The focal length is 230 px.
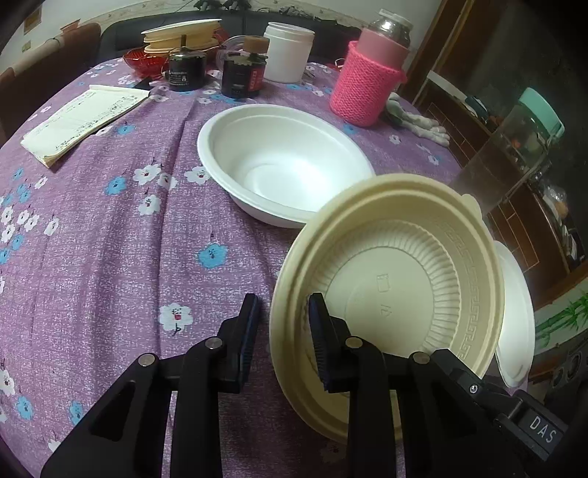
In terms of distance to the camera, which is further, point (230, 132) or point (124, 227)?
point (230, 132)

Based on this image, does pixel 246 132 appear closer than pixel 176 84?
Yes

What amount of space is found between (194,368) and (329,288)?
8.8cm

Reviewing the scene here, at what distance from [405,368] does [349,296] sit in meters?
0.07

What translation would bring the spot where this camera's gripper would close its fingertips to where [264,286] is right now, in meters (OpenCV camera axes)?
(-0.011, -0.007, 0.005)

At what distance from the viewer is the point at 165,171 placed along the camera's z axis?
0.532ft

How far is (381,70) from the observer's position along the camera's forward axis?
0.658 feet

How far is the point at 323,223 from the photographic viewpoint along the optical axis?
9.9 centimetres

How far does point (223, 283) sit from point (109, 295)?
0.08 meters

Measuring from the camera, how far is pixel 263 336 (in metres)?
0.12

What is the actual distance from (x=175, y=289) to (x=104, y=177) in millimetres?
126

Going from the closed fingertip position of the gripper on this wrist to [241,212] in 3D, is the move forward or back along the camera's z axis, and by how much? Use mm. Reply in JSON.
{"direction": "forward", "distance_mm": 26}

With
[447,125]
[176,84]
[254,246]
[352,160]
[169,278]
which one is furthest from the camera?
[447,125]

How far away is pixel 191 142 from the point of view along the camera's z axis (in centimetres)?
18.6

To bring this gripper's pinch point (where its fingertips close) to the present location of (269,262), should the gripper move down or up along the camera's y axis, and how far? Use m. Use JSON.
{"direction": "up", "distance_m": 0.021}

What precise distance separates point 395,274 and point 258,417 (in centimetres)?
11.9

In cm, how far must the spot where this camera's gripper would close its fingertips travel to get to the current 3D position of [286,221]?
4.6

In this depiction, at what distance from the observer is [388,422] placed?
0.128 ft

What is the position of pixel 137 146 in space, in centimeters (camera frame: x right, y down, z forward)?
(-13.9, -9.1, 17.0)

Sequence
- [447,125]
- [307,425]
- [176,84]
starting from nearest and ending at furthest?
[307,425] → [176,84] → [447,125]

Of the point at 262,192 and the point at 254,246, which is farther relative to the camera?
the point at 262,192

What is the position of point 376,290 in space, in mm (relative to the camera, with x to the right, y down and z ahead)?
(58, 31, 131)

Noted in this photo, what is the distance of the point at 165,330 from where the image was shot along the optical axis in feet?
0.36

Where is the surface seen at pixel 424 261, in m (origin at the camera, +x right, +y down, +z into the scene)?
(0.094, 0.014, 0.130)

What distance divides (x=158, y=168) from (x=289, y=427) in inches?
8.16

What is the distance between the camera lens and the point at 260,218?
5.84 inches

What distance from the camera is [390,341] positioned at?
124 mm
